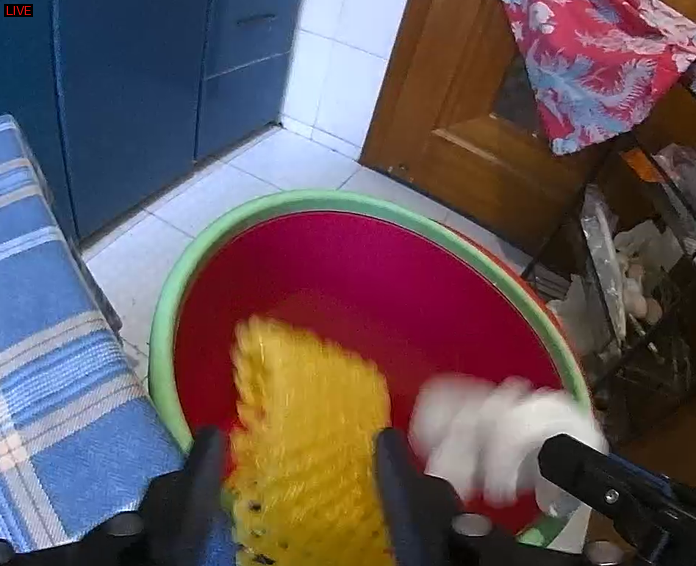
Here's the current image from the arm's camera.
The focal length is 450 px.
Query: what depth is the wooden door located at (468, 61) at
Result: 101.3 centimetres.
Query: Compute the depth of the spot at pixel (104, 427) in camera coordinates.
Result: 14.4 centimetres.
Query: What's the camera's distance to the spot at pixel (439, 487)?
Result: 9.0 centimetres.
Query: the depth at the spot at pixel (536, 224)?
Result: 118.9 centimetres.
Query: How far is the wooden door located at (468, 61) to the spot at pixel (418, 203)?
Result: 43.7 centimetres.
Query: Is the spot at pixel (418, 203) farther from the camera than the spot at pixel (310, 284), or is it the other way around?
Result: The spot at pixel (418, 203).
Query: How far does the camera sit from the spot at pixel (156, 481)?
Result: 8.4 centimetres.
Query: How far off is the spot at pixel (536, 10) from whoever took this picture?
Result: 70.5 centimetres.
